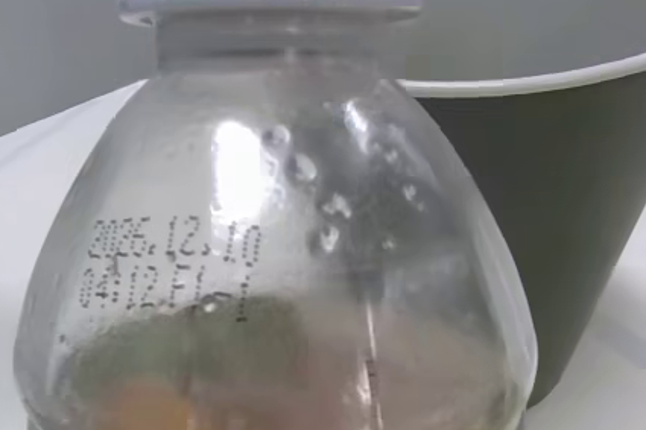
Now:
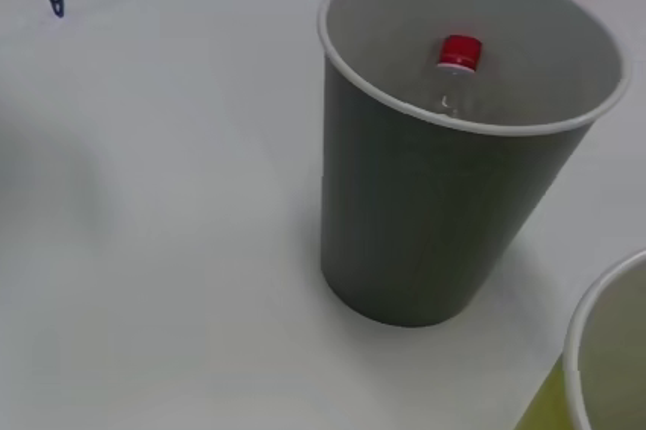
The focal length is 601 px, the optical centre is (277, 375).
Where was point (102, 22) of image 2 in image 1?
[19, 171]
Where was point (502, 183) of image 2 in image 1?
[615, 166]
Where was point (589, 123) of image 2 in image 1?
out of view
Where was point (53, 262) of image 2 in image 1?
out of view
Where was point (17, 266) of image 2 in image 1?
out of view
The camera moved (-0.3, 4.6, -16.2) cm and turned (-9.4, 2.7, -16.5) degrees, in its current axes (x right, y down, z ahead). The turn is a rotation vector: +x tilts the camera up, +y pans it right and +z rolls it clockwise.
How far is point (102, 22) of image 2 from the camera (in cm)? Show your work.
In image 1: (19, 171)
Lens distortion: too large to triangulate
Depth by eye ~ 77.6 cm
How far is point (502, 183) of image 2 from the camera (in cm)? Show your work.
In image 1: (615, 166)
Lens distortion: small
With the camera's turn undone = (615, 166) rotated by (9.4, -2.7, 16.5) degrees = (658, 165)
Shift in x = 658 - 502 = 156 px
Pixels from centre = 658 - 277 = 381 px
Depth = (focal length * move right - pixels from centre * move ahead) / shift = (601 * (-0.3) - 381 * (-16.2)) / 156 = (-180.3 - (-6172.2)) / 156 = 5991.9 / 156 = 38.4 cm
